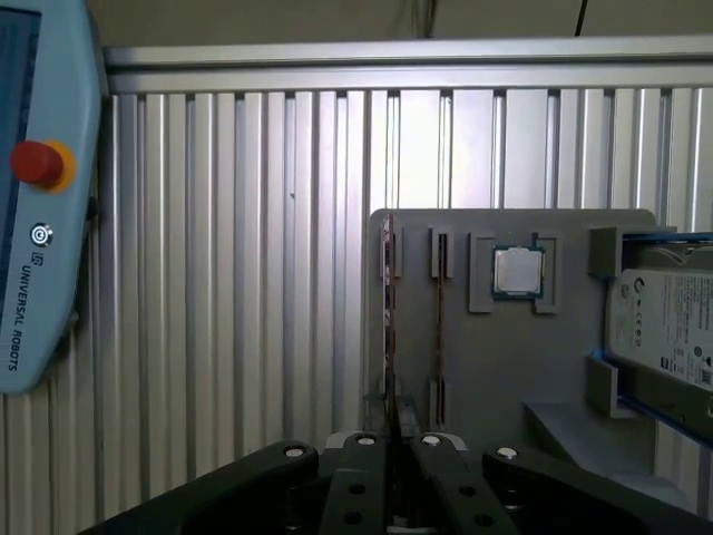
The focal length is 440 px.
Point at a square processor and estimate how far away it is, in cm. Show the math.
Location: (518, 266)
Endpoints: (518, 246), (518, 298)
Size in the image = 298 - 246 = 52 px
Real size ~ 3.6 cm
Depth = focal length * real size / size in the image = 440 * 3.6 / 52 = 30.5 cm
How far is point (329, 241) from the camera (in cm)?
33.7
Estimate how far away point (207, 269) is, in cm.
34.5
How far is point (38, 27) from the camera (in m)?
0.308
